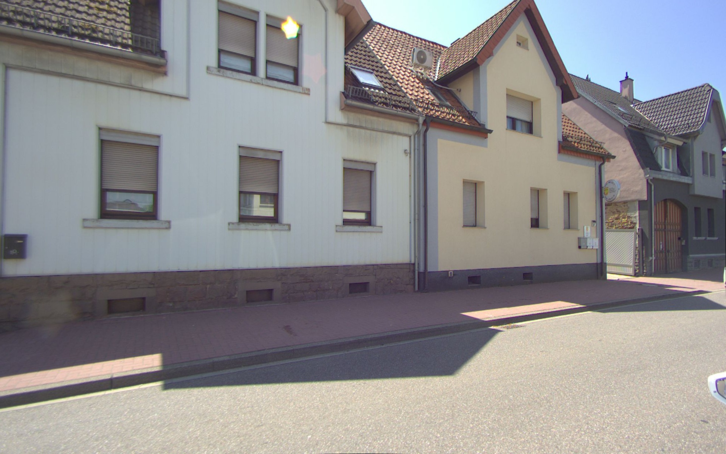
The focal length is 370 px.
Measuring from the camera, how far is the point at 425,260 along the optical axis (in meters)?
10.1

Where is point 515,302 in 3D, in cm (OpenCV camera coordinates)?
(330, 155, 824)

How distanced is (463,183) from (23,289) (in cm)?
1029

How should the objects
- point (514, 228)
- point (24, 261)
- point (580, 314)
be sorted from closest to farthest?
1. point (24, 261)
2. point (580, 314)
3. point (514, 228)

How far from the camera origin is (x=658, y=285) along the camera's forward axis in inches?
452

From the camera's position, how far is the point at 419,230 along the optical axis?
1002 centimetres

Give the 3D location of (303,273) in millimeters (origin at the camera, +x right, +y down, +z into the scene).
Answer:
(-1412, 949, 8439)

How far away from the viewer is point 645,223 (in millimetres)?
16593

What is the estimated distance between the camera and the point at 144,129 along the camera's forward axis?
685 cm

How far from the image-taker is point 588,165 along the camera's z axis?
14.4 metres

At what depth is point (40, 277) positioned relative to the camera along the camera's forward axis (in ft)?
20.0

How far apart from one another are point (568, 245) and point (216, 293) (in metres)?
12.1

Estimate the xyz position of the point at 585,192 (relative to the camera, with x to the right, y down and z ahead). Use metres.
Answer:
(8.41, -1.38, 14.23)

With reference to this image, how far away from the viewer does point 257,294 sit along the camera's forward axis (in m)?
8.11

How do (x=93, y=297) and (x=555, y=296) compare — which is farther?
(x=555, y=296)

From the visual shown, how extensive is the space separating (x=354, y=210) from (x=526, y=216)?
20.5 ft

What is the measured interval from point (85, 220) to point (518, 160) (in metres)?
11.6

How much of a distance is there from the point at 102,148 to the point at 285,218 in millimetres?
3533

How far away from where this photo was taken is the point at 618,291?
1023 centimetres

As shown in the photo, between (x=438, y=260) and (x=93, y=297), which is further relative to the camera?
(x=438, y=260)

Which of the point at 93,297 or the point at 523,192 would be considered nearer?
the point at 93,297

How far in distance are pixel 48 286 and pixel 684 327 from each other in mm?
10723

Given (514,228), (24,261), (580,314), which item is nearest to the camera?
(24,261)
